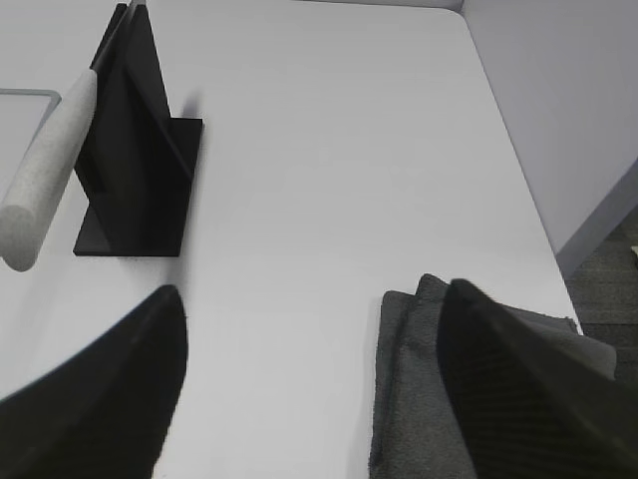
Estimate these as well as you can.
Left or right: which direction should I push the speckled white handle to widen its gap from the photo's centre line? left
Would the grey cloth at pixel x=417, y=439 get closer to the centre if the camera's view shifted right? yes
